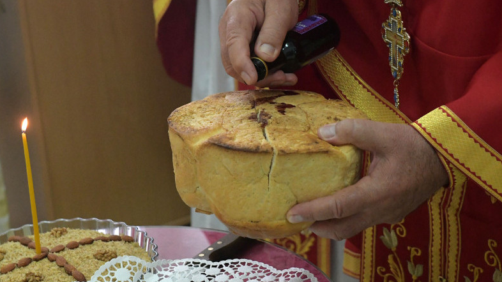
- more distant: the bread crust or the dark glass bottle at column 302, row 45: dark glass bottle
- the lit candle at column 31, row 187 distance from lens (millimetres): 1063
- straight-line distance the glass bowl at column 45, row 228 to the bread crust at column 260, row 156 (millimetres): 411
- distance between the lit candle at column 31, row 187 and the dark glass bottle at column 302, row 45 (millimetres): 367
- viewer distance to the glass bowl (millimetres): 1208
